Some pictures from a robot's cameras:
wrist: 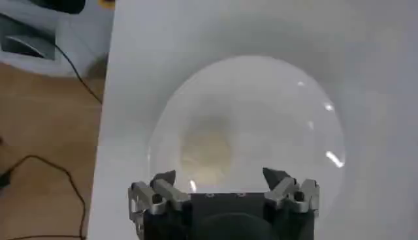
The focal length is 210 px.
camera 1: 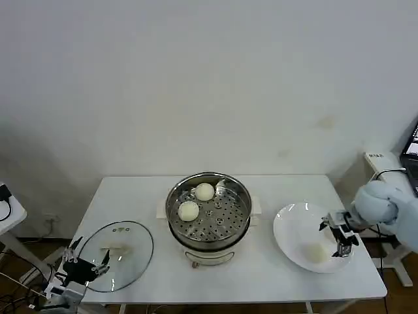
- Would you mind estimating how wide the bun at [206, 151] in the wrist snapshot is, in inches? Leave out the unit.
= 3.0
